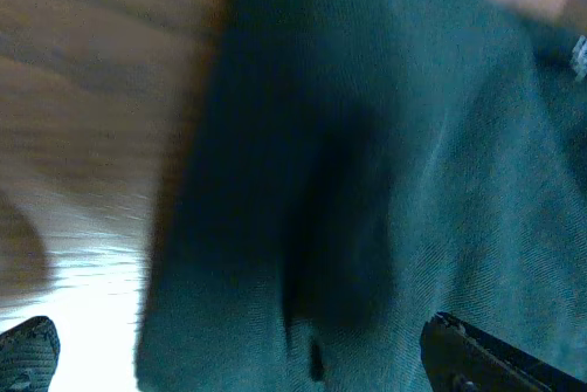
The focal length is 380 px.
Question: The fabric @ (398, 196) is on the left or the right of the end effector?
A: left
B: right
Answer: B

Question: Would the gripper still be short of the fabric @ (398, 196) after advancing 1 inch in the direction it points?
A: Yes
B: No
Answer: A

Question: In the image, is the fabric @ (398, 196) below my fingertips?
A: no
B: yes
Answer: A

